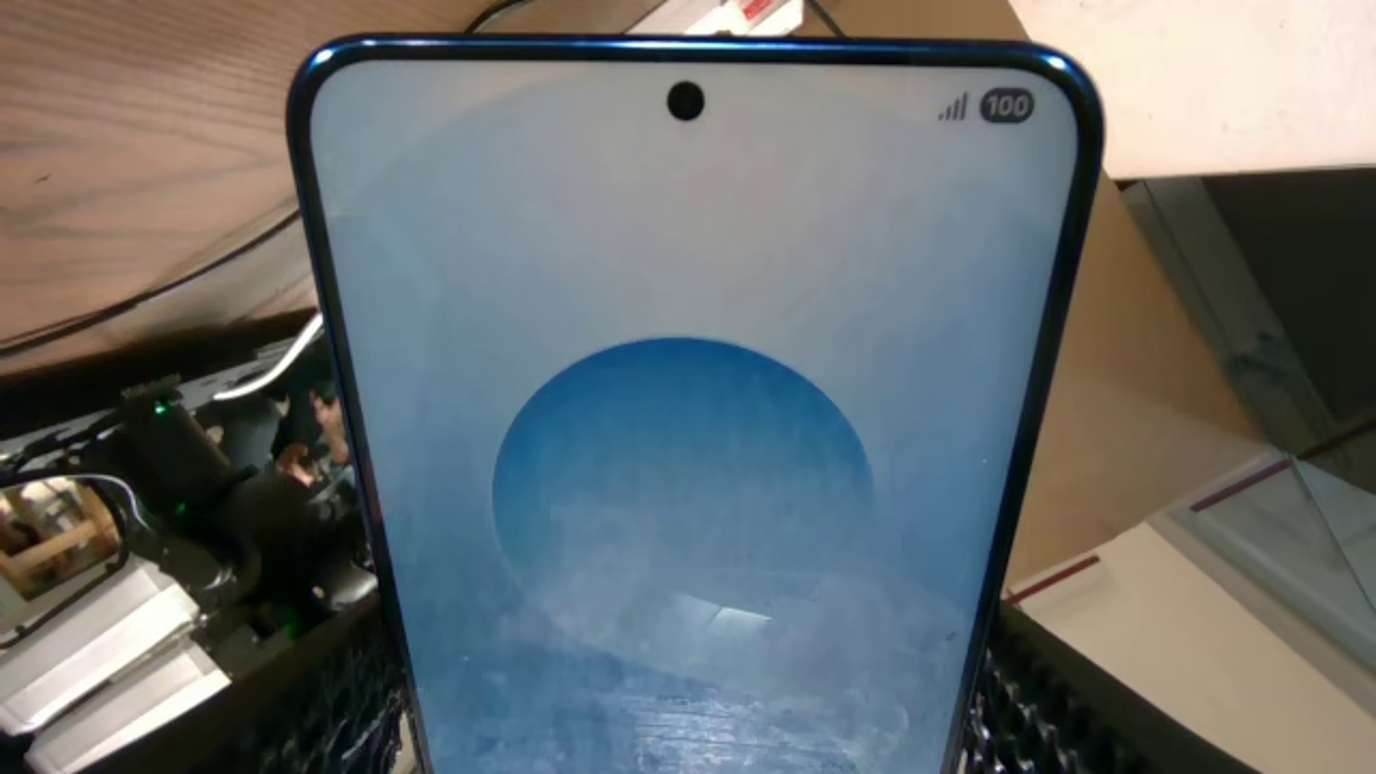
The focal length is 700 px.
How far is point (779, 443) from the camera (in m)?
0.082
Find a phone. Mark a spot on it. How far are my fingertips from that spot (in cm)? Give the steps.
Where the fingertips would meet: pixel (685, 635), depth ≈ 9.5 cm
Phone: pixel (695, 256), depth ≈ 7.5 cm
Ahead = object depth - fingertip depth = 7.5 - 9.5 = -2.0 cm
Right of the fingertips ≈ 0.1 cm
Down from the fingertips ≈ -4.8 cm
Total distance = √(ahead² + right² + down²) = √((-2.0)² + 0.1² + (-4.8)²) = 5.2 cm
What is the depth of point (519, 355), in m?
0.079
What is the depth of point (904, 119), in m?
0.069
